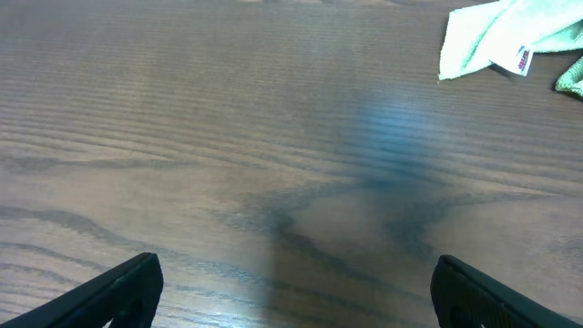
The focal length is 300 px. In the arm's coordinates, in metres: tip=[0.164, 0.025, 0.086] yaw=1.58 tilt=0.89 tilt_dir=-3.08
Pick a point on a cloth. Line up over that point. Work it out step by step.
Cloth: pixel (498, 27)
Going straight down, the gripper lands at: (303, 285)
Error right in the picture ~ 0.172 m
Error up in the picture ~ 0.206 m
Picture right, in the arm's axes = (cos(yaw), sin(yaw)) = (cos(1.58), sin(1.58)) = (-0.009, 1.000)
Picture up, in the arm's axes = (-sin(yaw), cos(yaw)) = (-1.000, -0.009)
Move = error right * picture right + error up * picture up = 0.172 * (-0.009, 1.000) + 0.206 * (-1.000, -0.009) = (-0.208, 0.170) m
Goal = tip + move = (0.164, 0.025) + (-0.208, 0.170) = (-0.044, 0.195) m
Distance to move = sqrt((-0.208)**2 + 0.170**2) = 0.269 m
Lined up before moving (within 0.02 m)? 0.269 >= 0.02, so no
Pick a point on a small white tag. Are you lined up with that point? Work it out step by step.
Small white tag: pixel (515, 58)
Going straight down, the gripper lands at: (303, 285)
Error right in the picture ~ 0.173 m
Error up in the picture ~ 0.168 m
Picture right, in the arm's axes = (cos(yaw), sin(yaw)) = (cos(1.58), sin(1.58)) = (-0.009, 1.000)
Picture up, in the arm's axes = (-sin(yaw), cos(yaw)) = (-1.000, -0.009)
Move = error right * picture right + error up * picture up = 0.173 * (-0.009, 1.000) + 0.168 * (-1.000, -0.009) = (-0.170, 0.171) m
Goal = tip + move = (0.164, 0.025) + (-0.170, 0.171) = (-0.006, 0.196) m
Distance to move = sqrt((-0.170)**2 + 0.171**2) = 0.241 m
Lined up (within 0.02 m)? 0.241 >= 0.02, so no
